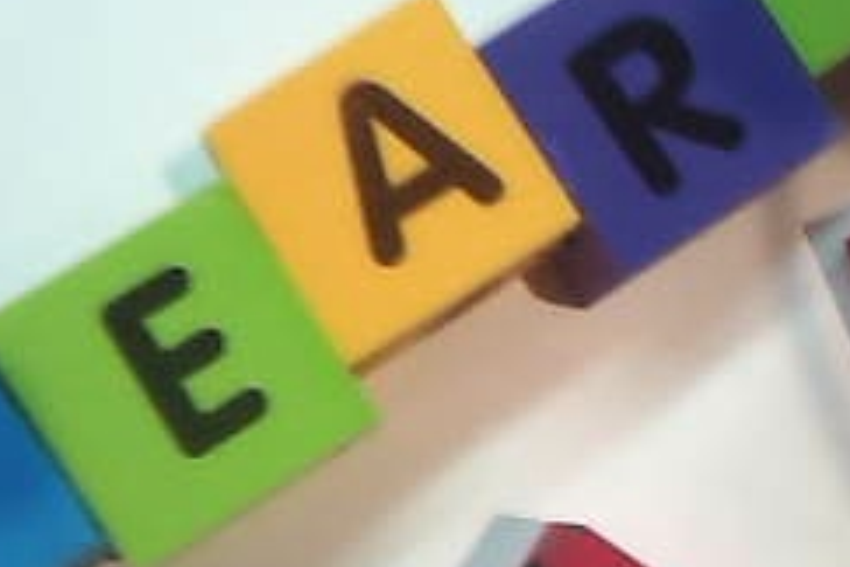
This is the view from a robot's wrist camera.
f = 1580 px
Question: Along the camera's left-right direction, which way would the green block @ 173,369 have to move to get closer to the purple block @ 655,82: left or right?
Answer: right

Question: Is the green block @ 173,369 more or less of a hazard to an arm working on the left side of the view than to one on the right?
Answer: more

